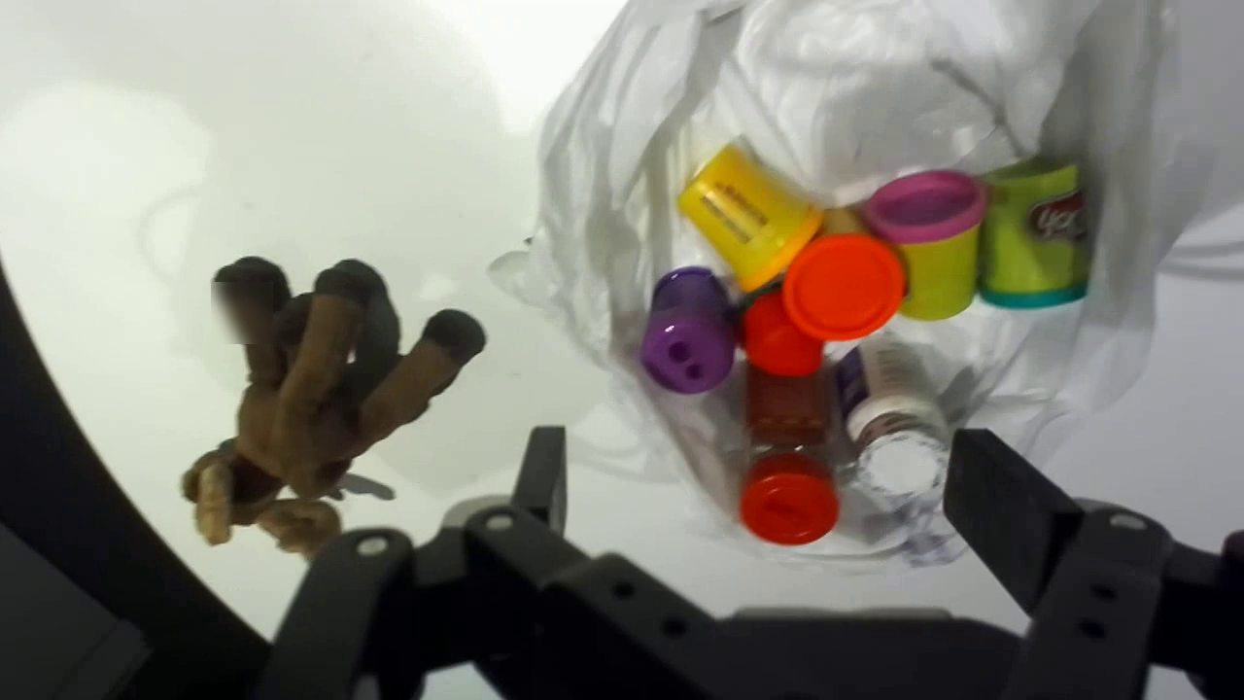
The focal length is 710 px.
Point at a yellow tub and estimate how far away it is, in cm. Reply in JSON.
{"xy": [742, 213], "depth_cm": 31.9}
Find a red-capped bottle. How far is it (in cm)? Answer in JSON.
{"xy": [789, 501], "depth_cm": 31.5}
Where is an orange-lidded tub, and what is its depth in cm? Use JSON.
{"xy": [844, 286], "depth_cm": 31.9}
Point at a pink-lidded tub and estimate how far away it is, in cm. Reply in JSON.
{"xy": [929, 237], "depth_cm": 30.6}
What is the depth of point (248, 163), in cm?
39.1
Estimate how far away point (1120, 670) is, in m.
0.08
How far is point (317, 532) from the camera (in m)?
0.46
